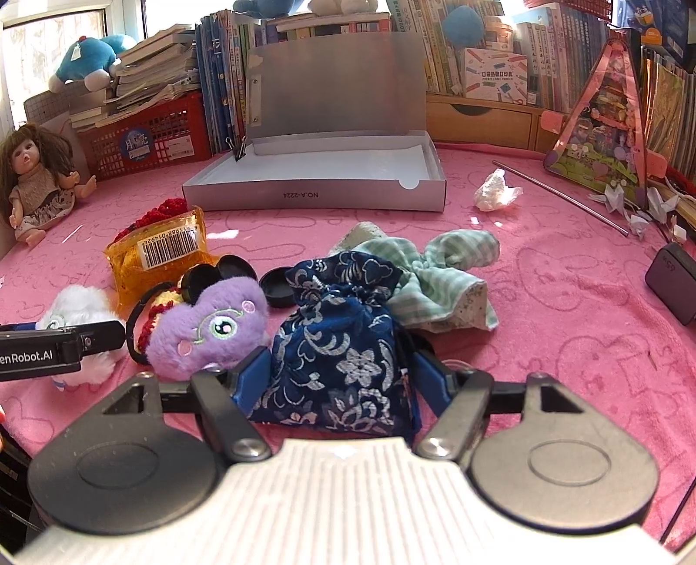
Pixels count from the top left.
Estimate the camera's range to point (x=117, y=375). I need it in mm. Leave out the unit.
172
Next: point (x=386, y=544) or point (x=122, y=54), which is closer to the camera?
point (x=386, y=544)
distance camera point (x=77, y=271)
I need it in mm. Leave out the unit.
280
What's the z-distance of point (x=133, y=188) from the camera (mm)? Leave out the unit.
495
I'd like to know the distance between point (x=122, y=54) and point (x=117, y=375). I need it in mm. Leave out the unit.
665
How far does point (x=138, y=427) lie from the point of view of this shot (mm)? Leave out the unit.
53
